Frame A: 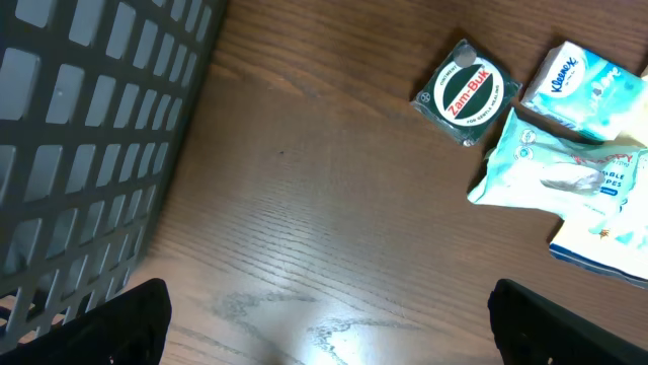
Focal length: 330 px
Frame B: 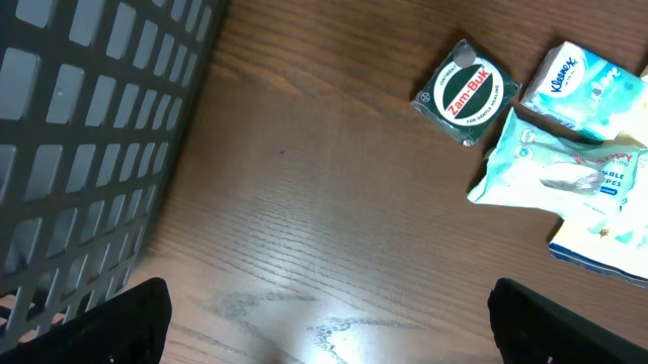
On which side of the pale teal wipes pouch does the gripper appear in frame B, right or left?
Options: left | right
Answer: left
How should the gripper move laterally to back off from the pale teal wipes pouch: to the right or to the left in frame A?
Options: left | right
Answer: left
